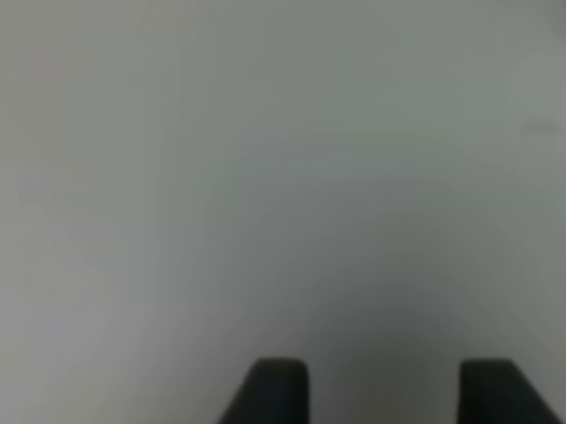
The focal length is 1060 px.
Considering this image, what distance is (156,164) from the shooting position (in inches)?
14.35

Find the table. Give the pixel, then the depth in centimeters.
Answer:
(58,63), 38.7 centimeters

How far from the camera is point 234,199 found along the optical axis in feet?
1.173

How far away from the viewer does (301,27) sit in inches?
15.52

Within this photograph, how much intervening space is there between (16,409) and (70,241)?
56 mm

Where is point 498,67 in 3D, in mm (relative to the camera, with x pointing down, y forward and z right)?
(-53, 384, 79)

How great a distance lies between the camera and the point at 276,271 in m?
0.344

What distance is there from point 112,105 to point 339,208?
0.090 m

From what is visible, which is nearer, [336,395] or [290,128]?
[336,395]

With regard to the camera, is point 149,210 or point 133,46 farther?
point 133,46

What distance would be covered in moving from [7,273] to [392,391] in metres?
0.126

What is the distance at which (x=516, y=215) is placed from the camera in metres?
0.352

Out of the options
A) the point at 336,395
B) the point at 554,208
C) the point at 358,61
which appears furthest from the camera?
the point at 358,61

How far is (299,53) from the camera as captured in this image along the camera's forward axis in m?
0.388

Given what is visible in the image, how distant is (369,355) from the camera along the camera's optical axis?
0.329 meters

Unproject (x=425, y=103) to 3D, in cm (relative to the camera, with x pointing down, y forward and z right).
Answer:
(-3.9, 37.6, 5.1)

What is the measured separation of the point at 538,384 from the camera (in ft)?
0.362

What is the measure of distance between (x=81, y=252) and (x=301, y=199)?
73 mm
